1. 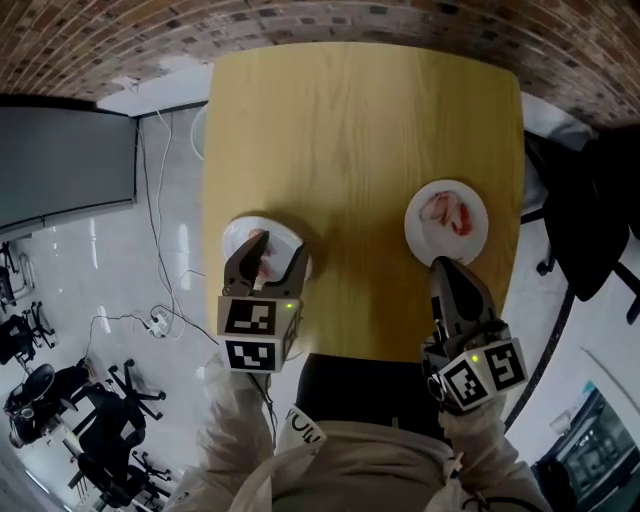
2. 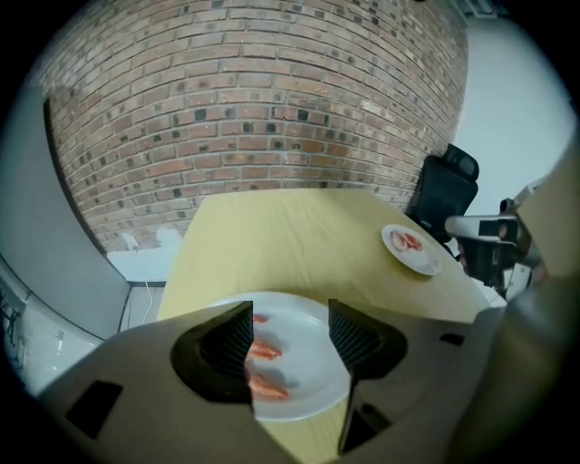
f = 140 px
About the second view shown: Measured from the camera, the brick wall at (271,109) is 39.4 cm away.
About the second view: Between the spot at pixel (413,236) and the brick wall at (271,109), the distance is 60.5 cm.
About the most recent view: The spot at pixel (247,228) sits 26.1 cm from the camera.
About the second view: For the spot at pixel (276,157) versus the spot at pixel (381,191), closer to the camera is the spot at pixel (276,157).
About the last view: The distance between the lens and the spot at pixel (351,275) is 19.2 cm.
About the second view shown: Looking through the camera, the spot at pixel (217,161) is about 46.8 cm away.
